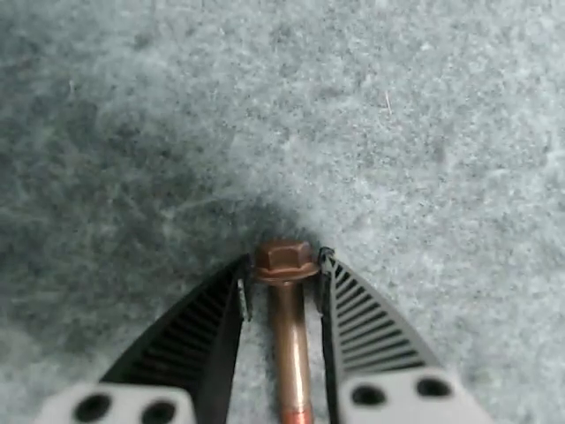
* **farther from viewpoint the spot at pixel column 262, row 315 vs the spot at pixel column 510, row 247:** spot at pixel column 510, row 247
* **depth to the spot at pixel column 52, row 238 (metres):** 0.10
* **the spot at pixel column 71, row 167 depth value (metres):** 0.11
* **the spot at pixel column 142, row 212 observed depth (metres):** 0.11
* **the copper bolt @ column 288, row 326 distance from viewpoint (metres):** 0.11
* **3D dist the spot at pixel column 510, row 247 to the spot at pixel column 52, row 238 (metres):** 0.15
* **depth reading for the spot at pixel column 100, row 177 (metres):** 0.11
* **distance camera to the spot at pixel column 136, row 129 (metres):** 0.11
